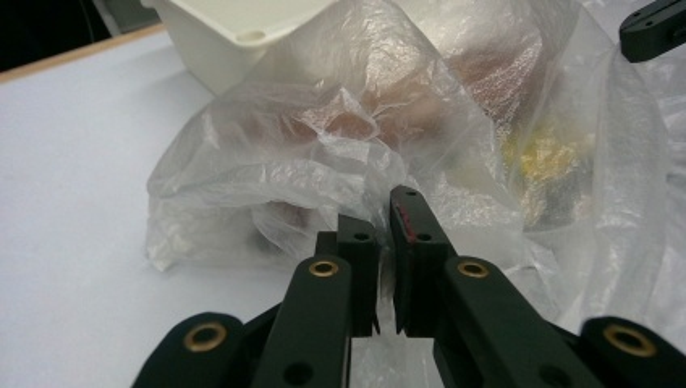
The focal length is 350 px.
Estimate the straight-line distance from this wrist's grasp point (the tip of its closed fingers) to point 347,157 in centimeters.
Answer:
2.3

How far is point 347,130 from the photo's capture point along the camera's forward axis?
0.138 metres

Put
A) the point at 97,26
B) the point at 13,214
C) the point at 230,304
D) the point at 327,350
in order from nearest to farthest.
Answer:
the point at 327,350 → the point at 230,304 → the point at 13,214 → the point at 97,26

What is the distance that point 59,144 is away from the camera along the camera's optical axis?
259mm

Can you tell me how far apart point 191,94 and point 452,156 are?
0.238m

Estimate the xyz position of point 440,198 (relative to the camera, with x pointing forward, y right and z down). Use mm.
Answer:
(136, 38, 1)

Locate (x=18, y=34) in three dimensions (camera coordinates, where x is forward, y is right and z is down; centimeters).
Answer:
(115.7, -107.3, -52.9)

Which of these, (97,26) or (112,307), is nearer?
(112,307)

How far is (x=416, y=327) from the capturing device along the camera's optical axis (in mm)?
80

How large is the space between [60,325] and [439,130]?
0.656ft

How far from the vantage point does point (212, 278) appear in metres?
0.182

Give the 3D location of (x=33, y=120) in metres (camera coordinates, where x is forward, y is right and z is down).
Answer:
(0.281, -0.250, -0.060)

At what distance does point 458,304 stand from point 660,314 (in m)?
0.161

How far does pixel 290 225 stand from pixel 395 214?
0.057m

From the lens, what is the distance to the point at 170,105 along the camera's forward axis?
285mm

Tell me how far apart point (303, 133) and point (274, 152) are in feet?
0.052

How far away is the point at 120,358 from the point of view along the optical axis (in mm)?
157

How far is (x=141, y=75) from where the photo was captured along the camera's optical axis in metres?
0.319

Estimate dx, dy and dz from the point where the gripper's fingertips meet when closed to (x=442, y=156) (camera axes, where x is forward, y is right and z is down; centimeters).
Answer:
(3.2, 3.1, -2.3)

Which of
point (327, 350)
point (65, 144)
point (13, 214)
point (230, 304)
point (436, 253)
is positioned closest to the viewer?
point (327, 350)

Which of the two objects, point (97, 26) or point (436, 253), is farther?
point (97, 26)

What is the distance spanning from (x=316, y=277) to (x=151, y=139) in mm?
239

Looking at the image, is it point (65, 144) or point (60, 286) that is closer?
point (60, 286)

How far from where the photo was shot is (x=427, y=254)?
0.078 metres

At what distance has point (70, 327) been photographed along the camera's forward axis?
16.7 cm

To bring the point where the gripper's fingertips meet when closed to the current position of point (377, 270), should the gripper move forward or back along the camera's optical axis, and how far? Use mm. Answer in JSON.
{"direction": "back", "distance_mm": 30}

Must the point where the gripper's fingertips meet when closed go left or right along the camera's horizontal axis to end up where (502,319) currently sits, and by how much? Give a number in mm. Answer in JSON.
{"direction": "right", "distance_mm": 17}
